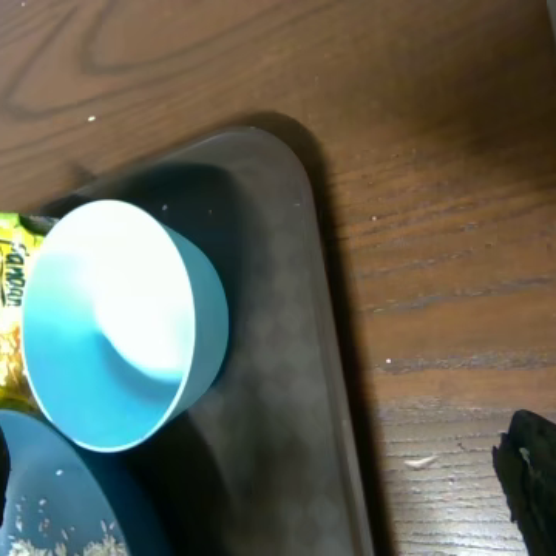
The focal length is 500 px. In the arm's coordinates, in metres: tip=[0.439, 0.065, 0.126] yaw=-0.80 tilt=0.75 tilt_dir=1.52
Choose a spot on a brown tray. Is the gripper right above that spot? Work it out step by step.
Brown tray: at (247, 470)
Going straight down, the gripper lands at: (419, 386)
Error right in the picture: about -0.083 m
Error up in the picture: about -0.046 m
Picture right, in the arm's axes = (cos(yaw), sin(yaw)) = (cos(-0.80), sin(-0.80)) = (0.697, -0.717)
Picture up, in the arm's axes = (-sin(yaw), cos(yaw)) = (0.717, 0.697)
Move = error right * picture right + error up * picture up = -0.083 * (0.697, -0.717) + (-0.046) * (0.717, 0.697) = (-0.091, 0.027) m
Target = tip + move = (0.439, 0.065) + (-0.091, 0.027) = (0.348, 0.092) m
Length of the move = sqrt((-0.091)^2 + 0.027^2) = 0.095 m
Lined up (within 0.02 m)? 0.095 >= 0.02, so no
